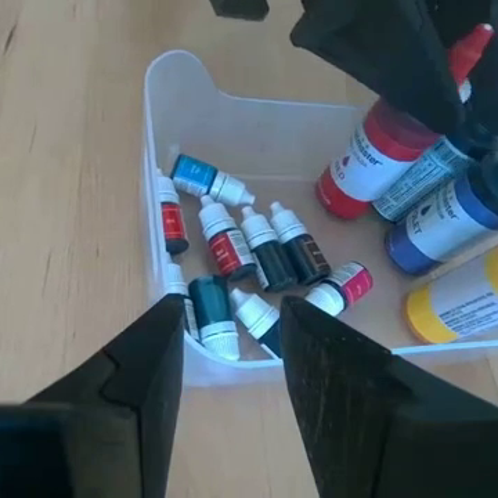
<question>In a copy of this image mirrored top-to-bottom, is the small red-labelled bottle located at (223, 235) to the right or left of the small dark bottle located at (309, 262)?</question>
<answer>left</answer>
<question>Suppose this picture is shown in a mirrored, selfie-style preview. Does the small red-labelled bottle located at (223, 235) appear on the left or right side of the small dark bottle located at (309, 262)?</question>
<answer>right</answer>
